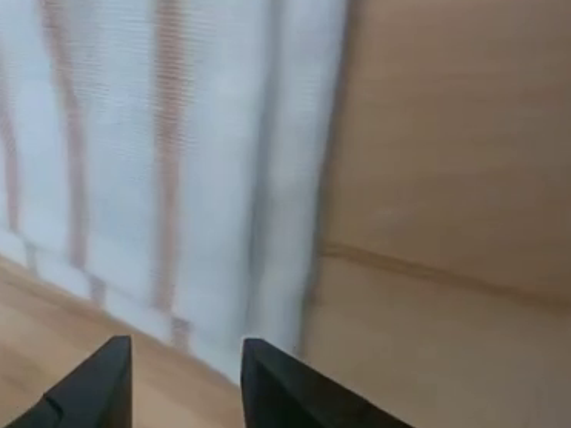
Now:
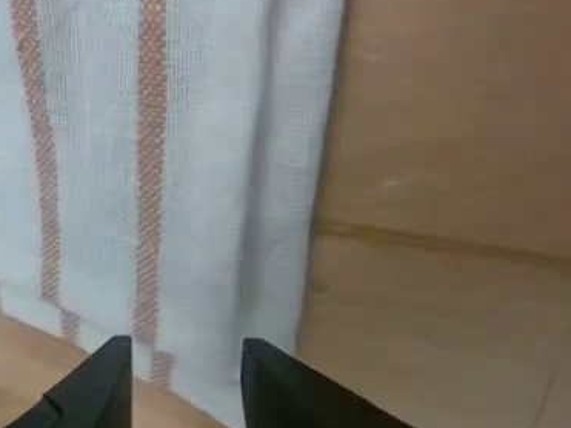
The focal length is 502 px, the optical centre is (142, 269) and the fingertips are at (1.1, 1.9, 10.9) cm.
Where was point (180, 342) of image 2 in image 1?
[195, 310]
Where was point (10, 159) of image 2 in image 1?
[41, 131]
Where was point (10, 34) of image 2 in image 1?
[38, 11]
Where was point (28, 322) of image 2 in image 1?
[60, 285]
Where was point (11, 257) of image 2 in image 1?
[44, 225]
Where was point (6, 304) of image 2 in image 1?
[41, 268]
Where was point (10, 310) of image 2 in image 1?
[44, 273]
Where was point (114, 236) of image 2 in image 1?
[136, 206]
